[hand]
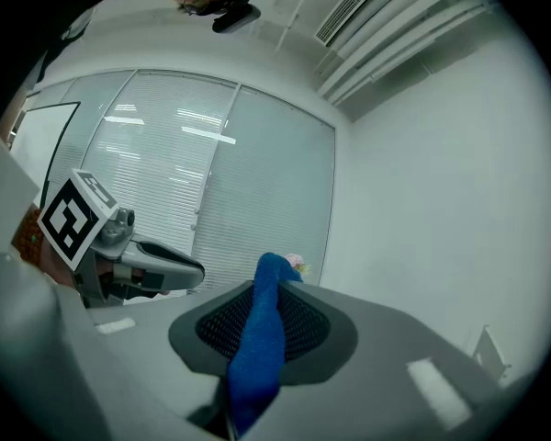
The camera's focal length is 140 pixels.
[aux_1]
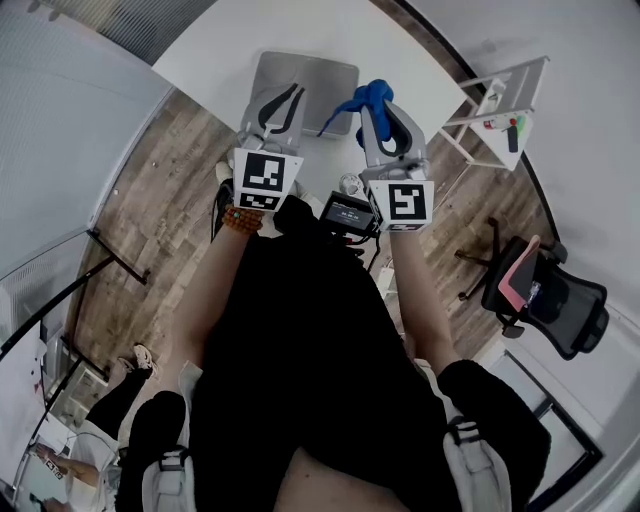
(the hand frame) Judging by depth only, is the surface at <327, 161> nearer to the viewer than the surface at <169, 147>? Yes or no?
no
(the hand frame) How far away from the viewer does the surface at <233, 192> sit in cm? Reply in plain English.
In camera coordinates, the surface at <233, 192> has a depth of 90.1 centimeters.
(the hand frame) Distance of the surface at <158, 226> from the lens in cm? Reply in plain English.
From the lens, the surface at <158, 226> is about 70.9 centimeters away.
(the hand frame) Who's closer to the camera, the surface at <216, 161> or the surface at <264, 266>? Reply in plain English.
Of the surface at <264, 266> and the surface at <216, 161>, the one nearer the lens is the surface at <264, 266>.
